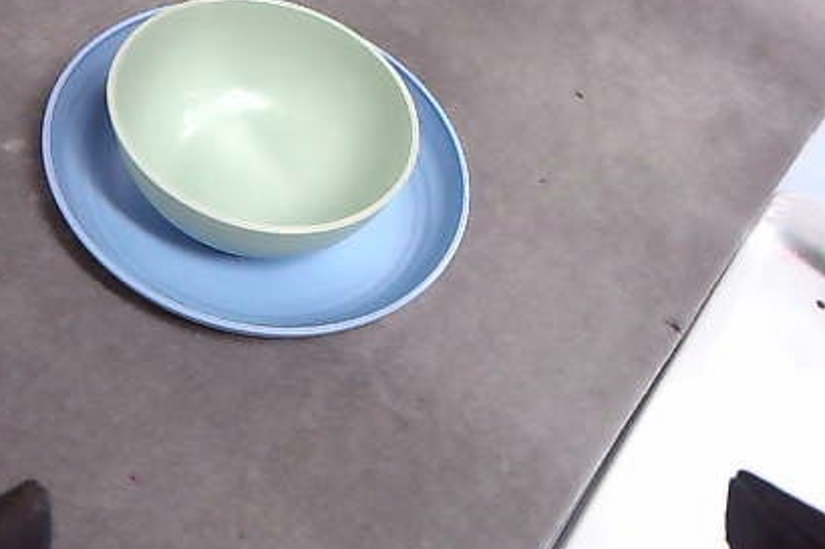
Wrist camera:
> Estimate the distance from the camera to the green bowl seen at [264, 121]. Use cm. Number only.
46.7
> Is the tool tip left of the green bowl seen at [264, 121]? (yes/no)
No
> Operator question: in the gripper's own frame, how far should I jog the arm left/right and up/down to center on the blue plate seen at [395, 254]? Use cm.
right by 0.1, down by 7.1
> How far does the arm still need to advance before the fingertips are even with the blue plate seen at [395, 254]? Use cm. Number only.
31.6
